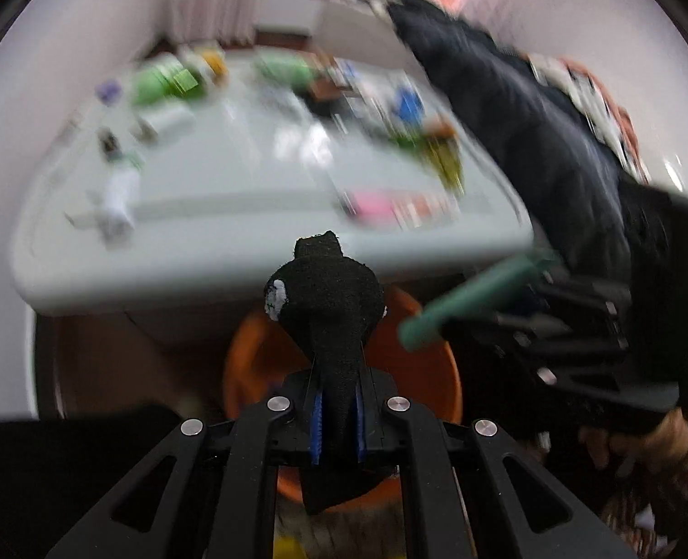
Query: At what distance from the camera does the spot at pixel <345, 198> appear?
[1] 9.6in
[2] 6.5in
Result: 1
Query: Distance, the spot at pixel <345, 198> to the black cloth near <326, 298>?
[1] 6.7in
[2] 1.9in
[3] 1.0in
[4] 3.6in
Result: 1
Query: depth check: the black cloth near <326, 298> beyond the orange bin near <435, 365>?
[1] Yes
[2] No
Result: 2
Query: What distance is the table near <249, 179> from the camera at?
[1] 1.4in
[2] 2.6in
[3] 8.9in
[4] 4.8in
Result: 3
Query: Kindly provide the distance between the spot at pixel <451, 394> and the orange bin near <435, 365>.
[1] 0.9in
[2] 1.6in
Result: 2
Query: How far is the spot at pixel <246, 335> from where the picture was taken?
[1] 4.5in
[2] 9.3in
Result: 2
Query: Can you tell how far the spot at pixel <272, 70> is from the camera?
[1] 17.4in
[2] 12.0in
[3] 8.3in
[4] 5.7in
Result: 2
